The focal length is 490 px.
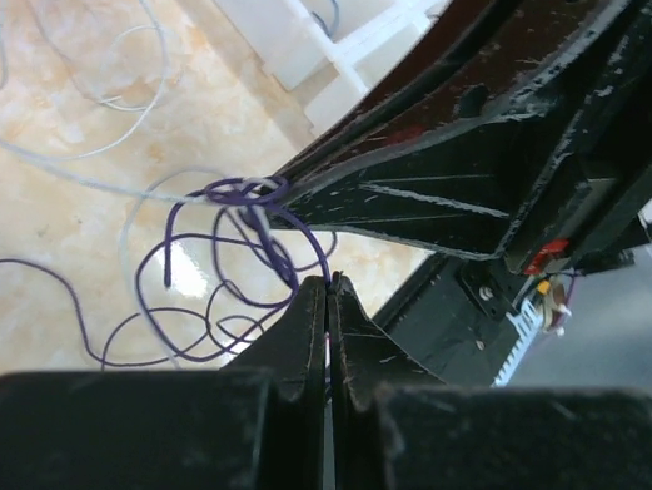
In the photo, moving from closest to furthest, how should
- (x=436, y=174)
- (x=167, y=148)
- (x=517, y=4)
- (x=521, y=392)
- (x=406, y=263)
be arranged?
(x=521, y=392) < (x=517, y=4) < (x=436, y=174) < (x=167, y=148) < (x=406, y=263)

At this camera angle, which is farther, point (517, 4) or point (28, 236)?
point (28, 236)

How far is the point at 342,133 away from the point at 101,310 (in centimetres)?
23.2

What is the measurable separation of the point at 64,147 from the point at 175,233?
0.092 meters

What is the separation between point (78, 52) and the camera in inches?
13.39

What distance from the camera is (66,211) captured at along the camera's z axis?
0.313 meters

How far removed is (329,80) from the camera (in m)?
0.403

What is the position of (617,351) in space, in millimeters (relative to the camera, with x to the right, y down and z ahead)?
(360, 131, 604)

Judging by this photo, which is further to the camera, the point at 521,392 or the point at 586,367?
the point at 586,367

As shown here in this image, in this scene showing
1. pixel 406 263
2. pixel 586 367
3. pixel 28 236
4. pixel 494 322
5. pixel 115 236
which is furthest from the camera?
pixel 586 367

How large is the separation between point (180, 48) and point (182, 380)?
1.319 ft

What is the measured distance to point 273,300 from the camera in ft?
1.239

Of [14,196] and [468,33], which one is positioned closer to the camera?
[468,33]

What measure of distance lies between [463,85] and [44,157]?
0.290m

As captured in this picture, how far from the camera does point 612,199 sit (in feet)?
0.423

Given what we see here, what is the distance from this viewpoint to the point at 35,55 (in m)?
0.324

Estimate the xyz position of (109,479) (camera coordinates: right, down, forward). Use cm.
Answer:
(-1.3, 1.5, 3.1)

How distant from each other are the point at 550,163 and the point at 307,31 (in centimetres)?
28.2

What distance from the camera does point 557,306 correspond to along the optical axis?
1.827 ft

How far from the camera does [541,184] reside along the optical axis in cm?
13.5

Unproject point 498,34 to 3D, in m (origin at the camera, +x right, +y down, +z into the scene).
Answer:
(0.041, -0.050, 0.114)

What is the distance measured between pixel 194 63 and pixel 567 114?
0.339 m

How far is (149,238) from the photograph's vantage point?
1.106 ft
